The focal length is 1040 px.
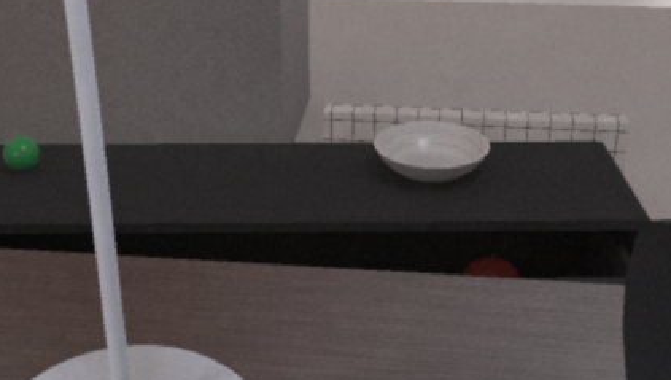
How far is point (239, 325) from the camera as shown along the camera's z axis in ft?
2.099

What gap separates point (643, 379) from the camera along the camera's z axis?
0.371 meters

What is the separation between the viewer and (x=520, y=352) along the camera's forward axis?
616 mm

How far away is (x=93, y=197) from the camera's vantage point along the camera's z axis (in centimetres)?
47.3

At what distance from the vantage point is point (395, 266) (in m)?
1.221
